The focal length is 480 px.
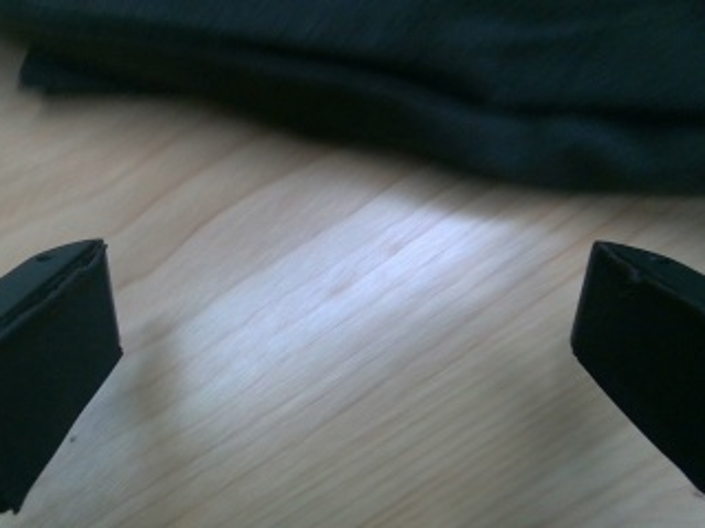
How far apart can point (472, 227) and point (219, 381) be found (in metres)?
0.07

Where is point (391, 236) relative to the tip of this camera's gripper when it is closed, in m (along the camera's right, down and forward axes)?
(0.009, -0.009, 0.012)

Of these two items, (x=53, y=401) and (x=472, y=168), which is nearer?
(x=53, y=401)

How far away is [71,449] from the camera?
0.10m

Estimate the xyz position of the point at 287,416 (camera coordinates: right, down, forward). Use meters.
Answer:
(-0.015, 0.034, 0.105)

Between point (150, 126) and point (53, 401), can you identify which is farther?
point (150, 126)

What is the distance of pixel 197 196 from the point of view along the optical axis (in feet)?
0.40

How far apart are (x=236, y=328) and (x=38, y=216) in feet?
0.20

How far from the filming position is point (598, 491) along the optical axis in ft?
0.35

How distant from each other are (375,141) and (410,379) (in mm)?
63

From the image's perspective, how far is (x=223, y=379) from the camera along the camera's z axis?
0.350 ft

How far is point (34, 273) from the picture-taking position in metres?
0.07

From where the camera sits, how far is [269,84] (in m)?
0.12

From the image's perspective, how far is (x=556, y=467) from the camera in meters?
0.11

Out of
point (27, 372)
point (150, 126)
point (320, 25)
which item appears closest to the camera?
point (27, 372)

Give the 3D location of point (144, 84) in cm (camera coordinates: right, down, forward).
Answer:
(-5.8, -5.0, 12.8)

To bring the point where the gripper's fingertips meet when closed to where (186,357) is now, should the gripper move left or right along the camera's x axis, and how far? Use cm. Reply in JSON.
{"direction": "left", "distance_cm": 3.9}

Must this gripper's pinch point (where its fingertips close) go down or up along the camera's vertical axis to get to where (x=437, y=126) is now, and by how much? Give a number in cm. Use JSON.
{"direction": "up", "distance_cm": 3.6}

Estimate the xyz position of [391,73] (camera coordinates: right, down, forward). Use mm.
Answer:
(9, -46, 116)

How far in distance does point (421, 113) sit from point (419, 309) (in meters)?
0.05

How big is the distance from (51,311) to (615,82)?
0.410ft

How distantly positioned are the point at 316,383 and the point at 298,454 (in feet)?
0.05

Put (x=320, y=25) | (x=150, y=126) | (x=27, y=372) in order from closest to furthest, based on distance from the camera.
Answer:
(x=27, y=372) < (x=320, y=25) < (x=150, y=126)

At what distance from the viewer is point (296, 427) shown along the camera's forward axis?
10.5 centimetres

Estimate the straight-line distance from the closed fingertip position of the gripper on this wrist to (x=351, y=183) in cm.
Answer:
2.9

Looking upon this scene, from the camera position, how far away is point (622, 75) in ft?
0.38
